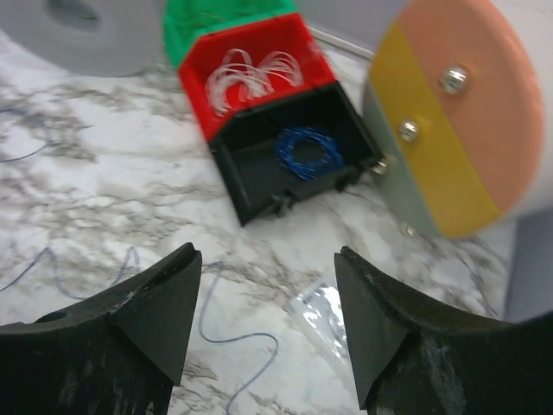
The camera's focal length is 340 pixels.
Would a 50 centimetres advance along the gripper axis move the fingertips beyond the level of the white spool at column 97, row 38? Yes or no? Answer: Yes
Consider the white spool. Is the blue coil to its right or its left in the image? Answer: right
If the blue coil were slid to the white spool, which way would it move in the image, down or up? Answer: up
